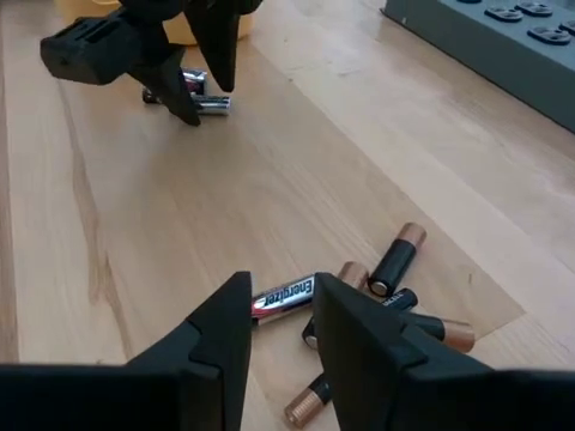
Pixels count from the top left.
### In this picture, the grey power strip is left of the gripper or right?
Right.

